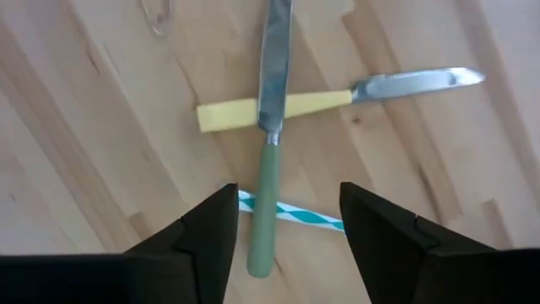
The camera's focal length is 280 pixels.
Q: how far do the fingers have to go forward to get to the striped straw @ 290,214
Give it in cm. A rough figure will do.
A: roughly 8 cm
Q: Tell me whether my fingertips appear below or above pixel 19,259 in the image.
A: above
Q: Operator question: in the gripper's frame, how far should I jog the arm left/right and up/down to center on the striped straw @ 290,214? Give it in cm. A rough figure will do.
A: 1 cm right and 6 cm down
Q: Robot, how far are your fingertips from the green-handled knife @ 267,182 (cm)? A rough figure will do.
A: roughly 9 cm
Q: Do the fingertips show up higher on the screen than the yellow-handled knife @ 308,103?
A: no
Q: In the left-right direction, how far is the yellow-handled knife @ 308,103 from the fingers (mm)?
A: 18 mm right
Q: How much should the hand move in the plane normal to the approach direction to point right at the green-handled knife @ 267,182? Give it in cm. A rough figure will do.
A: 1 cm left and 4 cm down
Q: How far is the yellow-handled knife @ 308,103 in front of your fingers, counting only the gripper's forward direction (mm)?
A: roughly 103 mm
